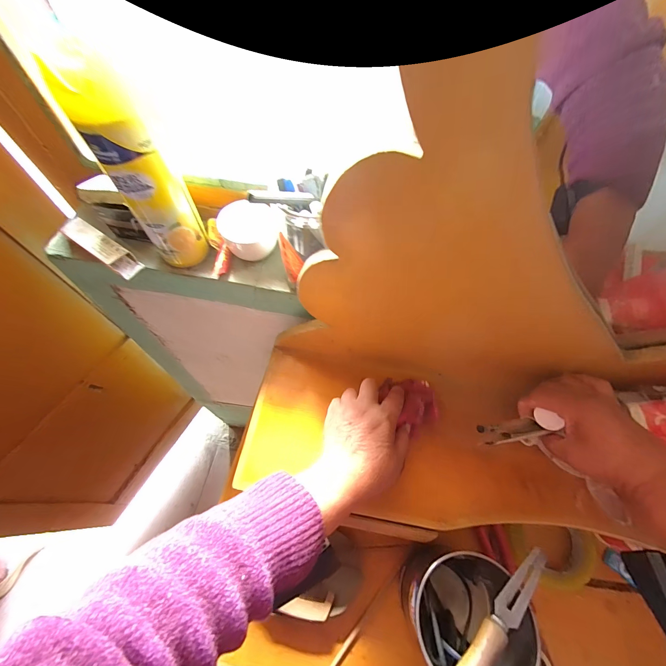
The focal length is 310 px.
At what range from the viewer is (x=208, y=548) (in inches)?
8.65

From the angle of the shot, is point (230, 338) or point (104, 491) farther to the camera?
point (104, 491)

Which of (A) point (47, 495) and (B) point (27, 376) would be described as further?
(A) point (47, 495)

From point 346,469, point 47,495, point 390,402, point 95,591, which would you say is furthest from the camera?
point 47,495

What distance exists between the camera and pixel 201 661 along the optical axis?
0.18 m

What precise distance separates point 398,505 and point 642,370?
0.30 metres

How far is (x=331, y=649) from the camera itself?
1.244 ft

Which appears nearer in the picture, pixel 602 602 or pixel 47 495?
pixel 602 602

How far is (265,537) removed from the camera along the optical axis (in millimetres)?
234

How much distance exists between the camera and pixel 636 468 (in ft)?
0.85

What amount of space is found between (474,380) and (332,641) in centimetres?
37.3

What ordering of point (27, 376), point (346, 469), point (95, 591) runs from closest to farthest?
point (95, 591)
point (346, 469)
point (27, 376)

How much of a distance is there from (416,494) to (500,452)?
0.400 ft

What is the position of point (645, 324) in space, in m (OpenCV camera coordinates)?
(0.363, -0.010, 0.360)

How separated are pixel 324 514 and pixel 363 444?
0.08m

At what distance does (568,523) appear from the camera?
1.140 feet

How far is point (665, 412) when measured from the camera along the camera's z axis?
314mm

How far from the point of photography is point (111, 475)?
2.871 ft

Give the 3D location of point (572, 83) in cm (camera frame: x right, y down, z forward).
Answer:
(33.4, -34.7, 43.1)

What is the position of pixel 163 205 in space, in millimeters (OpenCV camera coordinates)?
(-181, -137, 331)

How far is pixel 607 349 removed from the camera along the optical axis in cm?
33.6

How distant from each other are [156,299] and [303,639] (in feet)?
1.66

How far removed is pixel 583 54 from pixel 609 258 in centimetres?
27.3
